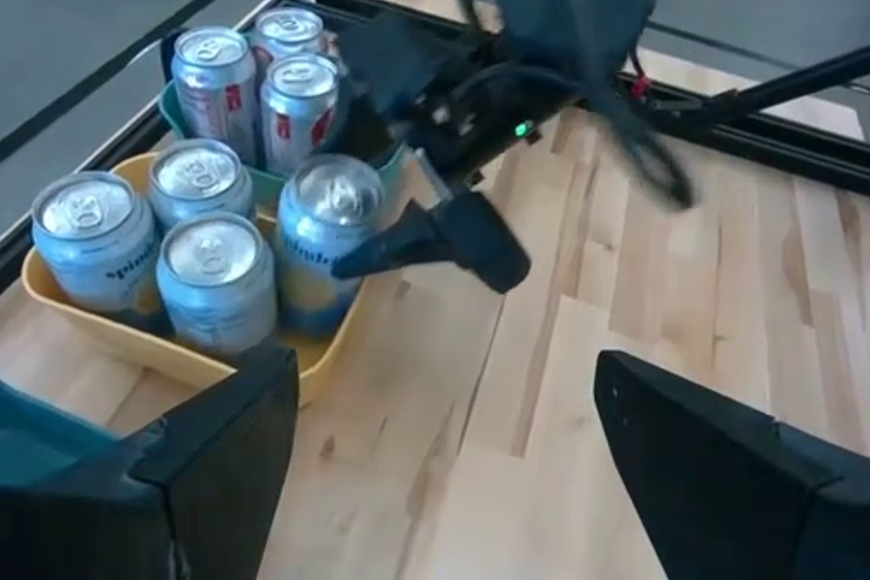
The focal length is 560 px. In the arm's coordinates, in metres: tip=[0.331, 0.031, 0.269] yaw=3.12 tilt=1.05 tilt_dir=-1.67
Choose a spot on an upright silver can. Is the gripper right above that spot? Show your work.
Upright silver can: pixel (329, 236)
Where the gripper would land: below the picture
Offset right in the picture ≈ -0.034 m
Offset up in the picture ≈ 0.172 m
Picture right, in the arm's axes = (cos(yaw), sin(yaw)) = (cos(3.12), sin(3.12)) = (-1.000, 0.022)
Picture up, in the arm's axes = (-sin(yaw), cos(yaw)) = (-0.022, -1.000)
Move = offset right · picture right + offset up · picture up = -0.034 · (-1.000, 0.022) + 0.172 · (-0.022, -1.000) = (0.030, -0.173) m
Goal = tip + move = (0.331, 0.031) + (0.030, -0.173) = (0.361, -0.142) m
Distance to move = √(0.030² + (-0.173)²) = 0.176 m
Lined up (within 0.02 m)? 0.176 ≥ 0.02, so no
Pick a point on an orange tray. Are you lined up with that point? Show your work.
Orange tray: pixel (119, 331)
Where the gripper would land: below the picture
Offset right in the picture ≈ -0.149 m
Offset up in the picture ≈ 0.125 m
Picture right, in the arm's axes = (cos(yaw), sin(yaw)) = (cos(3.12), sin(3.12)) = (-1.000, 0.022)
Picture up, in the arm's axes = (-sin(yaw), cos(yaw)) = (-0.022, -1.000)
Move = offset right · picture right + offset up · picture up = -0.149 · (-1.000, 0.022) + 0.125 · (-0.022, -1.000) = (0.146, -0.128) m
Goal = tip + move = (0.331, 0.031) + (0.146, -0.128) = (0.477, -0.097) m
Distance to move = √(0.146² + (-0.128)²) = 0.194 m
Lined up (within 0.02 m)? 0.194 ≥ 0.02, so no
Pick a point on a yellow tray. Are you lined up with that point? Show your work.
Yellow tray: pixel (171, 350)
Where the gripper would land: below the picture
Offset right in the picture ≈ -0.115 m
Offset up in the picture ≈ 0.113 m
Picture right, in the arm's axes = (cos(yaw), sin(yaw)) = (cos(3.12), sin(3.12)) = (-1.000, 0.022)
Picture up, in the arm's axes = (-sin(yaw), cos(yaw)) = (-0.022, -1.000)
Move = offset right · picture right + offset up · picture up = -0.115 · (-1.000, 0.022) + 0.113 · (-0.022, -1.000) = (0.113, -0.116) m
Goal = tip + move = (0.331, 0.031) + (0.113, -0.116) = (0.444, -0.085) m
Distance to move = √(0.113² + (-0.116)²) = 0.162 m
Lined up (within 0.02 m)? 0.162 ≥ 0.02, so no
